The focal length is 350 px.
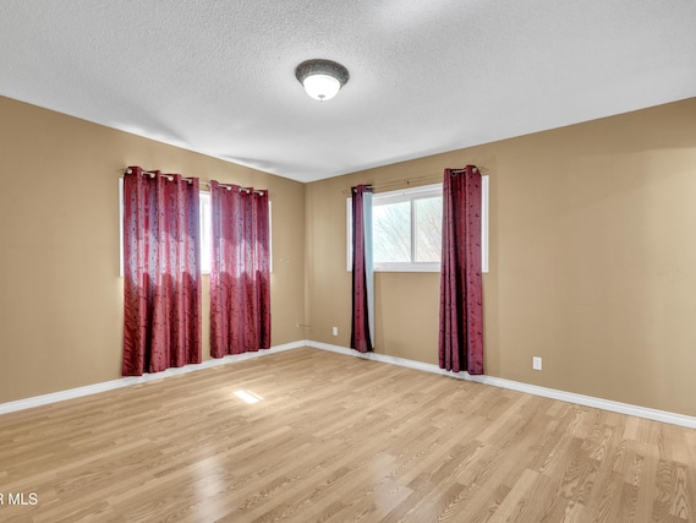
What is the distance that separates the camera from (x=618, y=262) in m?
3.05

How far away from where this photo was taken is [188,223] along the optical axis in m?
3.94

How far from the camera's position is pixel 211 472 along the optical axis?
2074 millimetres

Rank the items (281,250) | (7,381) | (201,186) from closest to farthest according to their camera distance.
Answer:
1. (7,381)
2. (201,186)
3. (281,250)

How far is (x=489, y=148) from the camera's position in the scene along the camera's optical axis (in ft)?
12.4

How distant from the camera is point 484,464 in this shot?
219 cm

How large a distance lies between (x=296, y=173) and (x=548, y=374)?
3.88 metres

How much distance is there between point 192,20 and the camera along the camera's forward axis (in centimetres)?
194

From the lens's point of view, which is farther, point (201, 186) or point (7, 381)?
point (201, 186)

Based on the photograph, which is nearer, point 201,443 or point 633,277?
point 201,443

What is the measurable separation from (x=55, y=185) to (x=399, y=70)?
3.09 meters

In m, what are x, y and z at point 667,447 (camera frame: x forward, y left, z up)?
(2.42, -2.16, -1.26)

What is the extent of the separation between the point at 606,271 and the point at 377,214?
2.60 meters

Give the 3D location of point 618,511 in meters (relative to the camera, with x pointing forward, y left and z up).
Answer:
(1.79, -1.35, -1.25)

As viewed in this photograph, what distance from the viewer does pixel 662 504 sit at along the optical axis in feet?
6.06

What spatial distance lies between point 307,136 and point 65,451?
3197 mm

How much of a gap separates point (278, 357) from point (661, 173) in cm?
442

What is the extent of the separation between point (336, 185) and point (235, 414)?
3.38 m

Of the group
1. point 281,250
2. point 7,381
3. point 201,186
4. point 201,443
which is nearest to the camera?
point 201,443

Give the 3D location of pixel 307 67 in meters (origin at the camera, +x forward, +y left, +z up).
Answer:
(2.35, 0.27, 1.28)

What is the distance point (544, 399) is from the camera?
330 centimetres

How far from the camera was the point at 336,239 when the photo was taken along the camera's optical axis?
5.17 m

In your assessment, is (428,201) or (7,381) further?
(428,201)
